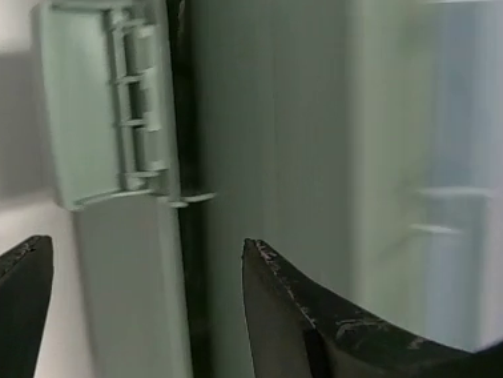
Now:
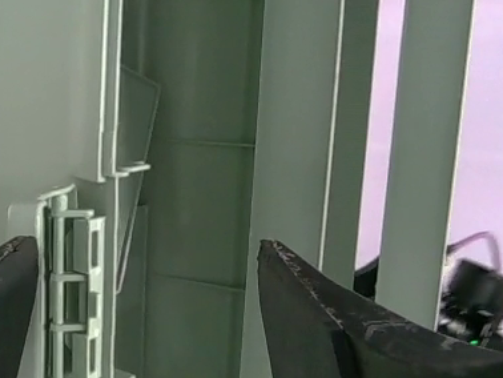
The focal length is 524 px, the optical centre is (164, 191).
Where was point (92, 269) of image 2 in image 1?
moved
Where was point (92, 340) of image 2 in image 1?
moved
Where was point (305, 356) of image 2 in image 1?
on the gripper
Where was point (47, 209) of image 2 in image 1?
moved
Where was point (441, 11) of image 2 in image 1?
out of view
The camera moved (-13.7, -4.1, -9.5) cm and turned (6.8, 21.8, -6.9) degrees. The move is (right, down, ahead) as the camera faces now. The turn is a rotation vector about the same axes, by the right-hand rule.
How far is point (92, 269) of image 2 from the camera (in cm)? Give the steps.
Match in image 1: it moved, so can't triangulate
Depth by eye: about 18.1 cm
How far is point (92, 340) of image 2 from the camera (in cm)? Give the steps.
Match in image 1: it moved, so can't triangulate
Depth by eye: about 18.7 cm
